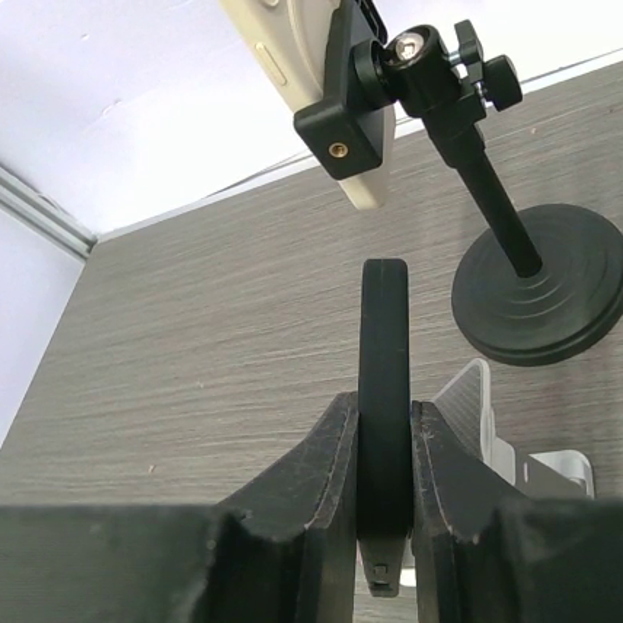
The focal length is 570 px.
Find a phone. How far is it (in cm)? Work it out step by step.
Location: (386, 366)
Opposite edges: (358, 427), (409, 427)
Size in pixels = 409 - 358 = 51 px
Actual size ≈ 1.1 cm
Distance from the camera = focal length · actual size / size in pixels = 570 · 1.1 / 51 = 12.3 cm
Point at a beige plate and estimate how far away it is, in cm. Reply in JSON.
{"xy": [307, 60], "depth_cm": 21.7}
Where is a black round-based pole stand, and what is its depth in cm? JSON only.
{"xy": [546, 278], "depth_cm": 33.5}
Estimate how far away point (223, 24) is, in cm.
49.0
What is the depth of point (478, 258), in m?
0.372
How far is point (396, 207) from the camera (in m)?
0.463
